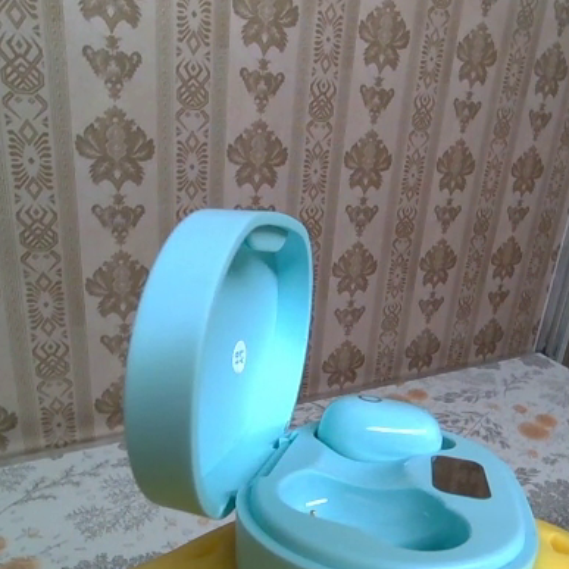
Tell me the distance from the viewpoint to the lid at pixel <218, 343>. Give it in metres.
0.08 m.
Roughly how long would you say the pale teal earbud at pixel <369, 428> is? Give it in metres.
0.02 m.
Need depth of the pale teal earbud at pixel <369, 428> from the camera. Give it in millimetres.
91 mm.
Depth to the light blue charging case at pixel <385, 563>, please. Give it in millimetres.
58 mm.
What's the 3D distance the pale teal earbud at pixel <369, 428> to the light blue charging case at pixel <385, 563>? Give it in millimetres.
34 mm.
